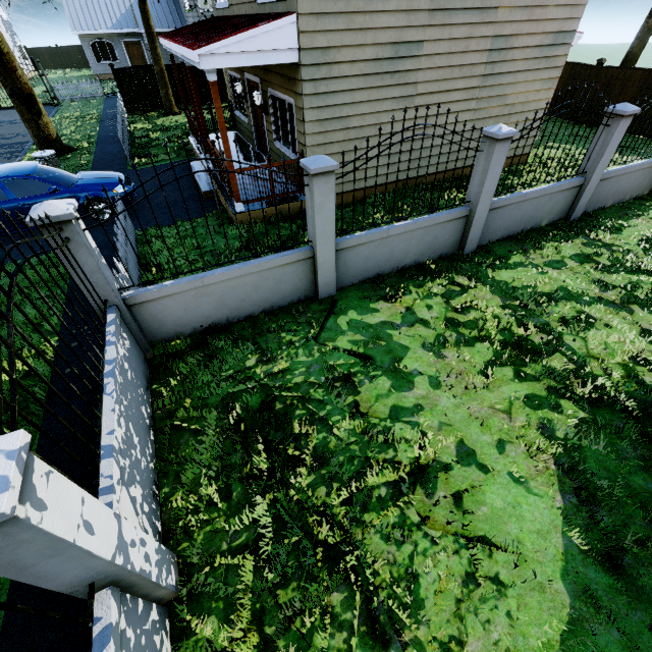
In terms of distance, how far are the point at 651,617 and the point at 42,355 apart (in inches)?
215

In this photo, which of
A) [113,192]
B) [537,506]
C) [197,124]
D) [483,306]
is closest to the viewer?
[537,506]

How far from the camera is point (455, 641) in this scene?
2756mm

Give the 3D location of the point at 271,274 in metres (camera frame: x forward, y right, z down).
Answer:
(5.43, -0.91, -0.86)

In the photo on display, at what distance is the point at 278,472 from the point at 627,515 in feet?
12.1

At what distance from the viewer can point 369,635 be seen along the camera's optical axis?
2.81 metres

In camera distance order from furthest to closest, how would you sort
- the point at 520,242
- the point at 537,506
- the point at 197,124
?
the point at 197,124 → the point at 520,242 → the point at 537,506

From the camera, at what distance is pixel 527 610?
9.40 ft

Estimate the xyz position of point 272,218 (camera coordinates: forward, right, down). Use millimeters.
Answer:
(8430, -1383, -2779)

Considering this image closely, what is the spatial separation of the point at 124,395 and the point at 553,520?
15.8 feet

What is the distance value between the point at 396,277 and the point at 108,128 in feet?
61.0

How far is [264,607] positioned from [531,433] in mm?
3508

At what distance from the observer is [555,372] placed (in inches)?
179

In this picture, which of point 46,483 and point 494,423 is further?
point 494,423

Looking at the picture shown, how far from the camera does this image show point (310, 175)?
182 inches

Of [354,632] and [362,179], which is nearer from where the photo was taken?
[354,632]

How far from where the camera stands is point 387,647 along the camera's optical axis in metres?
2.75

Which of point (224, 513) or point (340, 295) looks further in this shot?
point (340, 295)

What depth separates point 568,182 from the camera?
7211mm

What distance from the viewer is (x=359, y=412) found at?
14.3ft

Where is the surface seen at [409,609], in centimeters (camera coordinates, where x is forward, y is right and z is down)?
(290, 74, 252)

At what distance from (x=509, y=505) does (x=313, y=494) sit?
82.7 inches

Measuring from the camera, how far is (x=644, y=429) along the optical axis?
3.98 metres
